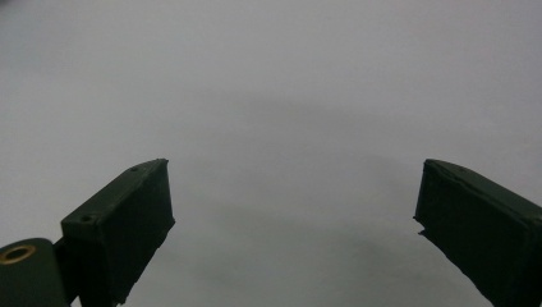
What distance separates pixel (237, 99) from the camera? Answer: 16.9 cm.
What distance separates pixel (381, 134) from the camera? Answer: 15.6 cm.
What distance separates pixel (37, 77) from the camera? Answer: 17.9 cm.
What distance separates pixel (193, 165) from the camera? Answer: 15.0 cm.
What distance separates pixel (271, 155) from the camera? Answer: 15.2 cm.
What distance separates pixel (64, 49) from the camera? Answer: 19.2 cm.
